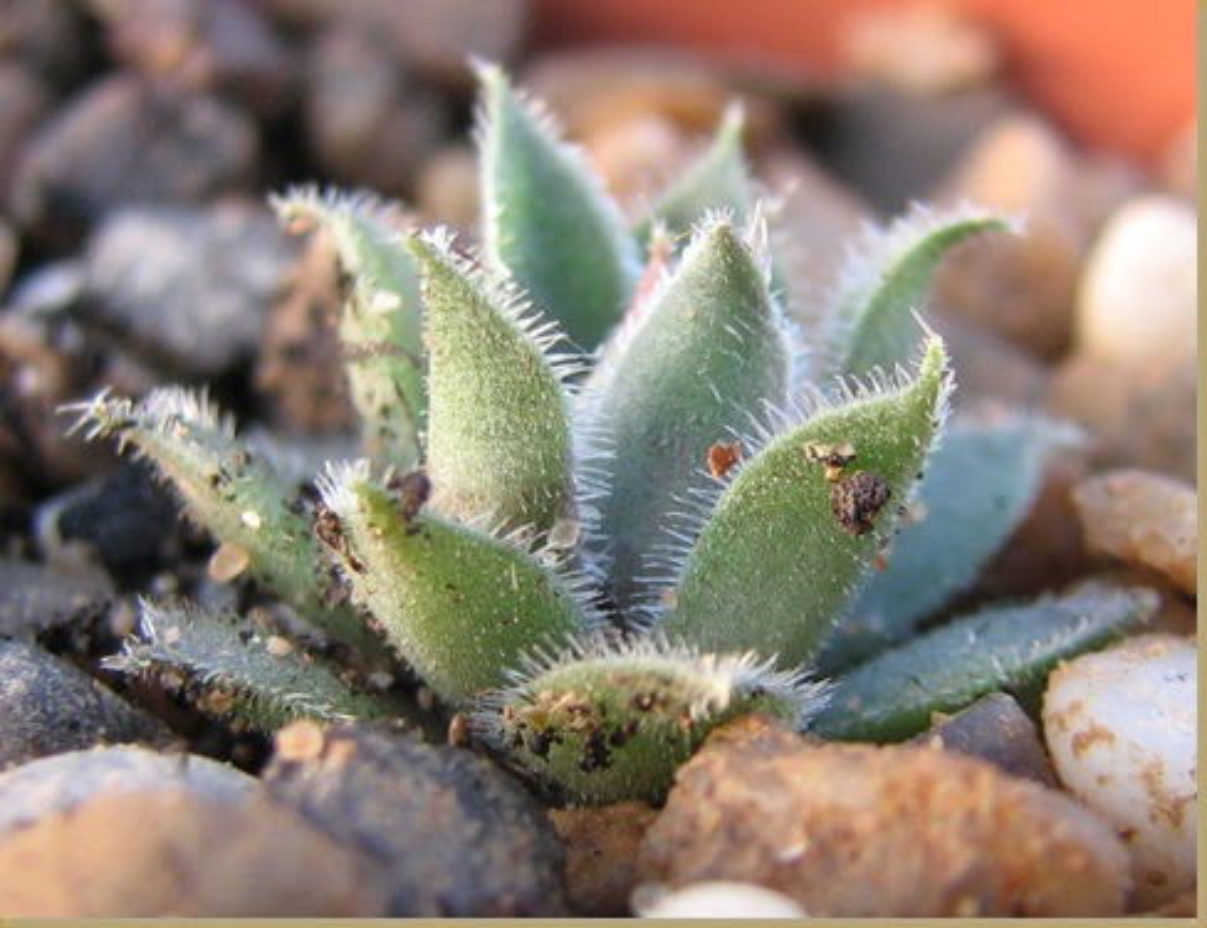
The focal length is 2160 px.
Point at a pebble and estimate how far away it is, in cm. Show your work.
Position in the image: (879, 832)
Opposite edges: (666, 807), (1126, 862)
Span in the image = sqrt((1126 - 666)^2 + (862 - 807)^2) = 463 px
Physical span ≈ 1.3 cm
Depth = focal length * physical span / span in the image = 2160 * 1.3 / 463 = 6.1 cm
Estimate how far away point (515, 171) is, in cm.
8.1
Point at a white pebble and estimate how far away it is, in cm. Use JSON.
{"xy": [1134, 753], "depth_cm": 7.0}
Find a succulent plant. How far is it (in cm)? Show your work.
Position in the image: (617, 481)
Opposite edges: (90, 429), (1040, 473)
Span in the image = sqrt((1040 - 90)^2 + (473 - 429)^2) = 951 px
Physical span ≈ 3.2 cm
Depth = focal length * physical span / span in the image = 2160 * 3.2 / 951 = 7.3 cm
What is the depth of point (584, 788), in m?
0.069
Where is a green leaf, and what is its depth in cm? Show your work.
Position in the image: (683, 392)
Opposite edges: (614, 595), (743, 243)
Span in the image = sqrt((743 - 614)^2 + (595 - 243)^2) = 375 px
Physical span ≈ 1.3 cm
Depth = focal length * physical span / span in the image = 2160 * 1.3 / 375 = 7.5 cm
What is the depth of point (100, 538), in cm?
8.7
